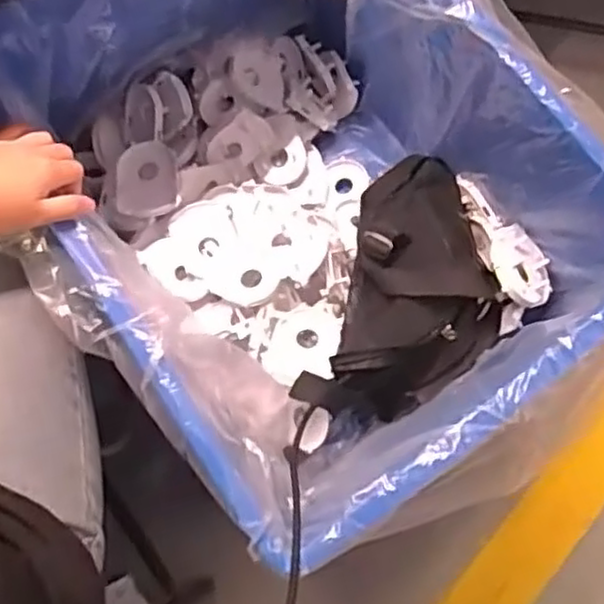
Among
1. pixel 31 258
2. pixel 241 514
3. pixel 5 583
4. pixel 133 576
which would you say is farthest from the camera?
pixel 133 576

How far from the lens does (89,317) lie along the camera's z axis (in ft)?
1.736

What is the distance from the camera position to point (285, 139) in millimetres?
830

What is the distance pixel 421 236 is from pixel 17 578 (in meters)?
0.458

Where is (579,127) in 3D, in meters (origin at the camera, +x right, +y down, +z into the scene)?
(0.239, -0.151, 0.585)

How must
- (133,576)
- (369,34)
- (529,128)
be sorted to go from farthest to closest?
(133,576)
(369,34)
(529,128)

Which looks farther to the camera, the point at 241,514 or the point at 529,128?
the point at 529,128

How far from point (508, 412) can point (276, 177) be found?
407 mm

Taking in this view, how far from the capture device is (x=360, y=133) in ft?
2.856

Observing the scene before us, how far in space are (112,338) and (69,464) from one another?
95 millimetres

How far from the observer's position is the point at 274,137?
81.8 centimetres

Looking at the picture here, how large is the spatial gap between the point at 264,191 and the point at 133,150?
5.90 inches

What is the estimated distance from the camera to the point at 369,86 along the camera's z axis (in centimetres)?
83.3

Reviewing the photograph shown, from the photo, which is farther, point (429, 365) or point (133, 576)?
point (133, 576)

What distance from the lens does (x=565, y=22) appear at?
3.533 feet

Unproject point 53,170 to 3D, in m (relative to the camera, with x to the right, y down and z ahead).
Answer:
(-0.194, -0.104, 0.544)

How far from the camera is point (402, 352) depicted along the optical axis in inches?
26.20

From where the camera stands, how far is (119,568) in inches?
39.80

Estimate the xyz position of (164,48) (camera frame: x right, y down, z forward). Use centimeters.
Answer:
(-14.9, -27.5, 73.4)

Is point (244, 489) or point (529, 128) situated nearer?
point (244, 489)

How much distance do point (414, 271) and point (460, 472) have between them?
18.8cm

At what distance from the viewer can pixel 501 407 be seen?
534mm

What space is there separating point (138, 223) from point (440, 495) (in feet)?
1.331
